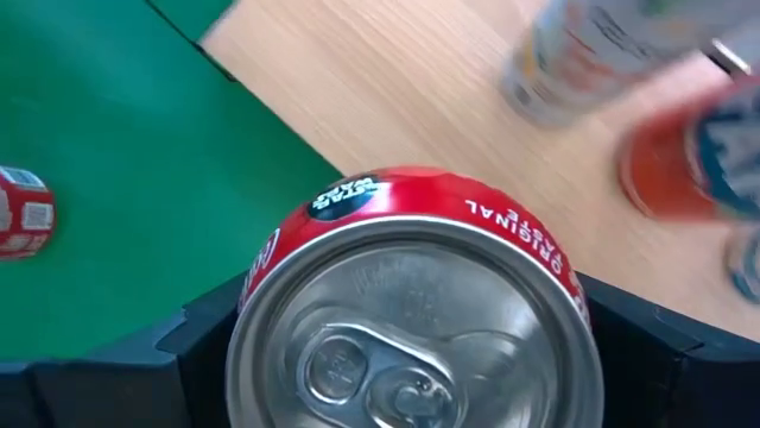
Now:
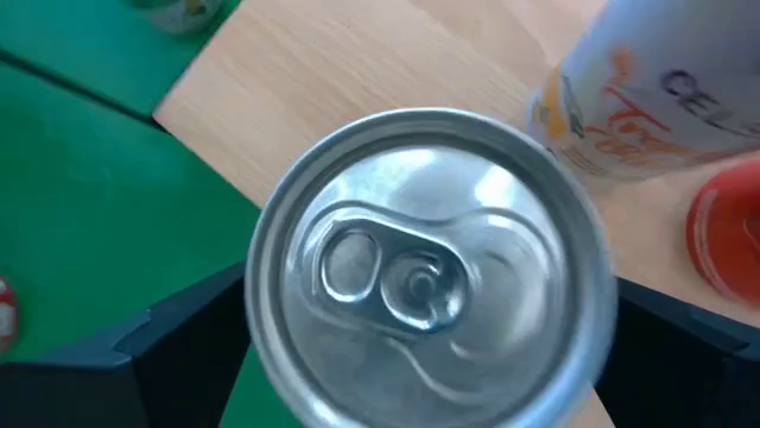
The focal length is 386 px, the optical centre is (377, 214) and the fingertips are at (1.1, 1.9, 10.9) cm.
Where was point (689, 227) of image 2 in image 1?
[618, 159]
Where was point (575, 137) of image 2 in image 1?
[540, 71]
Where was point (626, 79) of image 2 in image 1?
[573, 19]
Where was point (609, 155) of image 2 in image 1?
[562, 80]
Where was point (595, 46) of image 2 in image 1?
[555, 2]
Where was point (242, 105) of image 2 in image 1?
[281, 41]
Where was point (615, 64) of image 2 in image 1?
[567, 10]
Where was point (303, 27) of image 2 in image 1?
out of view
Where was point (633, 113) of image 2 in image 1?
[577, 45]
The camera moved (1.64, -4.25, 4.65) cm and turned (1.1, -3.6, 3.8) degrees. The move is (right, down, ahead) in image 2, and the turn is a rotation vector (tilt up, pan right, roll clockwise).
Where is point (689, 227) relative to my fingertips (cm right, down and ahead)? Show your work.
In image 1: (618, 159)
Lens distortion: small
Corrected for the turn = (618, 159) rotated by (-1.1, 3.6, -3.8) degrees = (648, 147)
Disparity in y = 147 - 227 = -80 px
Pixels from centre = 147 - 214 = -67 px
Depth = (focal length * move down - pixels from centre * move ahead) / disparity = (386 * (-4.25) - (-67) * 4.65) / (-80) = (-1640.5 - (-311.55)) / (-80) = -1328.95 / (-80) = 16.6 cm
Right of the camera: about 13.6 cm
Down from the camera: about 0.6 cm
Offset = (right, down, depth) - fingertips = (13.6, 0.6, 16.6) - (1.1, 1.9, 10.9) = (12.5, -1.3, 5.7) cm
Between the fingers? no
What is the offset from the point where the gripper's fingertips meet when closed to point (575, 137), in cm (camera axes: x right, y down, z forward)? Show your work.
In image 1: (540, 71)
Lens distortion: small
Corrected for the turn = (540, 71) rotated by (-1.1, 3.6, -3.8) degrees = (558, 64)
Disparity in y = 64 - 137 = -73 px
Pixels from centre = 64 - 214 = -150 px
Depth = (focal length * move down - pixels from centre * move ahead) / disparity = (386 * (-4.25) - (-150) * 4.65) / (-73) = (-1640.5 - (-697.5)) / (-73) = -943 / (-73) = 12.9 cm
Right of the camera = (x - centre x) * depth / focal length = (575 - 377) * 12.9 / 386 = 6.6 cm
Down from the camera = (y - centre y) * depth / focal length = (137 - 214) * 12.9 / 386 = -2.6 cm
Offset = (right, down, depth) - fingertips = (6.6, -2.6, 12.9) - (1.1, 1.9, 10.9) = (5.5, -4.5, 2.0) cm
Between the fingers? no
